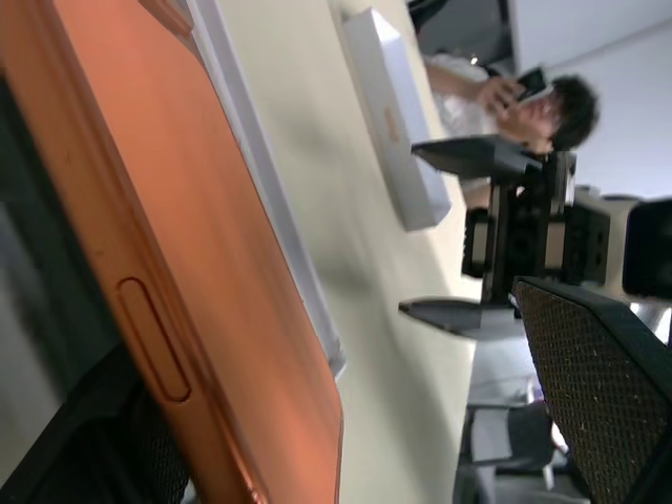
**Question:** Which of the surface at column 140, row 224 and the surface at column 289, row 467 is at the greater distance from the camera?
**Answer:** the surface at column 289, row 467

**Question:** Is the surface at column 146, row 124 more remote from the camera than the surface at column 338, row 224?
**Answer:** no

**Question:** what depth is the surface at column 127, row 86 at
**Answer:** about 2.6 inches

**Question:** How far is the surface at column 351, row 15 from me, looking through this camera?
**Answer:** about 14.0 inches

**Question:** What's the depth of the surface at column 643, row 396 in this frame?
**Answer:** about 2.3 inches

